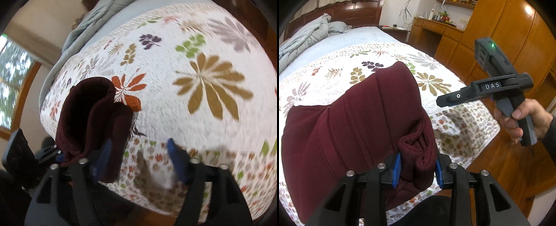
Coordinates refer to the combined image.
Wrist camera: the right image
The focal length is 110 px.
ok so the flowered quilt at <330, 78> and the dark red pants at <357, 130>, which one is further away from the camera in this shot the flowered quilt
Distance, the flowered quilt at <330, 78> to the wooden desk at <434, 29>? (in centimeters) 168.6cm
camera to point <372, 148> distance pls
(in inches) 3.8in
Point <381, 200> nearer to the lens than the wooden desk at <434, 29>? yes
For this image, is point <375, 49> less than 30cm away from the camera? no
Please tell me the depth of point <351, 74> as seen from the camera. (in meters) 0.288m
